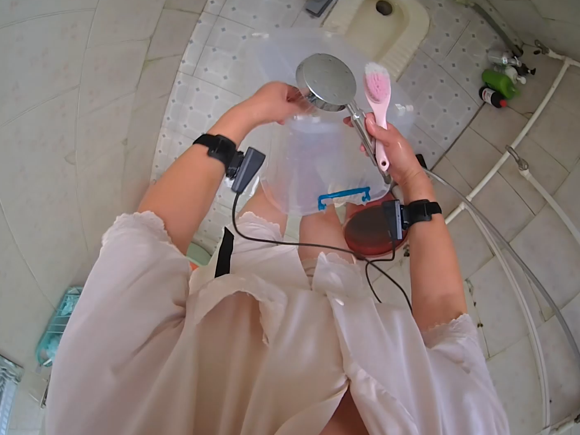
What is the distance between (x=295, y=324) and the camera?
8.67 inches

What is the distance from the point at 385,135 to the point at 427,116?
0.798 m

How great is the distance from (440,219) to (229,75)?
3.200 ft

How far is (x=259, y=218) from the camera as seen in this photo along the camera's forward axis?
59.5 cm

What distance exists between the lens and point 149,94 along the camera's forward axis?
0.808 meters

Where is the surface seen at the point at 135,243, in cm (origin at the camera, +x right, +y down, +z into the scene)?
(-14.2, 2.4, 20.1)

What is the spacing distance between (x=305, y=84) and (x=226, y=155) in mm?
165

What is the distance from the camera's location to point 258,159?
0.361 meters

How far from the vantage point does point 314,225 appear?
2.268ft

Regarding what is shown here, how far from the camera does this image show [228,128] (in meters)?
0.331

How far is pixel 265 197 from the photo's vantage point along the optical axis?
2.284ft

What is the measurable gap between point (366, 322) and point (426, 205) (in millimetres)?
238

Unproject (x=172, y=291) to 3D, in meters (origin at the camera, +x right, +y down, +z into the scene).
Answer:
(-0.096, 0.061, 0.185)

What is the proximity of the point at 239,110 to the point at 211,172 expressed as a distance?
0.372 ft

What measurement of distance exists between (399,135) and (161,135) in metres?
1.163

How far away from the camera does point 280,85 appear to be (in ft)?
1.308

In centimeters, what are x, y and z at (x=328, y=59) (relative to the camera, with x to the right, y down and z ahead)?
(6.5, -26.2, 35.7)

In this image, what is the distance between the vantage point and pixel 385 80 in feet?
1.233
